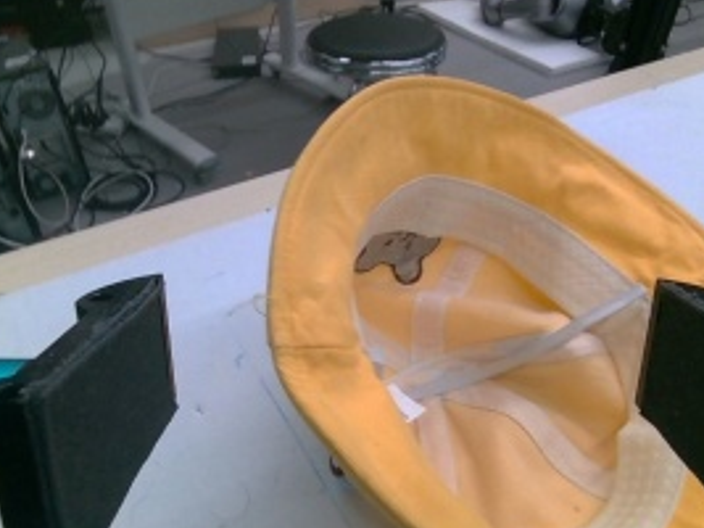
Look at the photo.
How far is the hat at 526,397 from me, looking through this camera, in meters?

0.270m

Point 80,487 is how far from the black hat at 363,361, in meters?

black hat not visible

